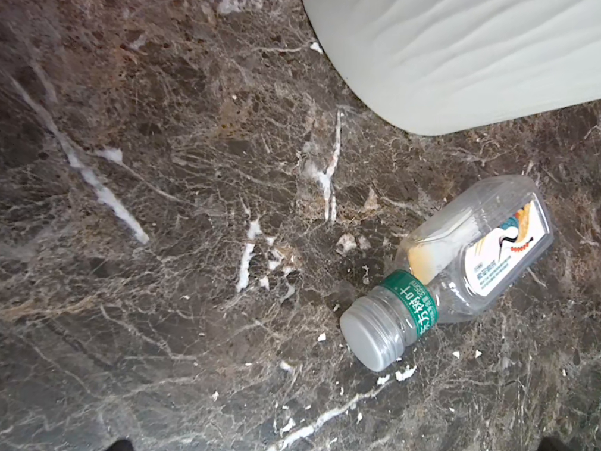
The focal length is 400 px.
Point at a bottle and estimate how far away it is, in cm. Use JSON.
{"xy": [460, 259], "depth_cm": 25.1}
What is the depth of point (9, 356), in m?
0.17
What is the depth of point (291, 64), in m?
0.25
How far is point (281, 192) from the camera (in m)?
0.24
